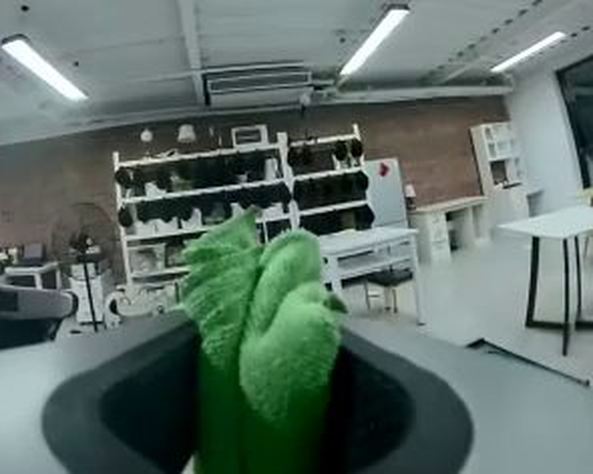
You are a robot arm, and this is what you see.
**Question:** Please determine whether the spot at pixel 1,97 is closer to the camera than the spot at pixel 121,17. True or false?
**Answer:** False

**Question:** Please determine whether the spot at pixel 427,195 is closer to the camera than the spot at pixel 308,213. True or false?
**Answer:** False

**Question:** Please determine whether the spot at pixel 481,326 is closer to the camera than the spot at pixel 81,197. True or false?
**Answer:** True

